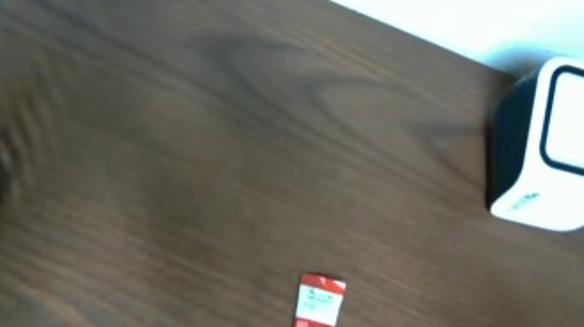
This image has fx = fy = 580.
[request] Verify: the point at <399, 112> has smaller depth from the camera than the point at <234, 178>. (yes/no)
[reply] No
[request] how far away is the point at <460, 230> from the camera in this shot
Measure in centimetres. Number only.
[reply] 49.8
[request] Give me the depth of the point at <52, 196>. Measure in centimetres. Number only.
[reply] 39.9
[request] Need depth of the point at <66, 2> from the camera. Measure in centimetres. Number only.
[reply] 46.6
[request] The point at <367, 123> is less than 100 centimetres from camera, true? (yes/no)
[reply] Yes
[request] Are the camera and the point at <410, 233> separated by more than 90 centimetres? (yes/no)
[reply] No
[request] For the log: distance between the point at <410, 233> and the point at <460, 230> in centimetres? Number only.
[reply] 4.7
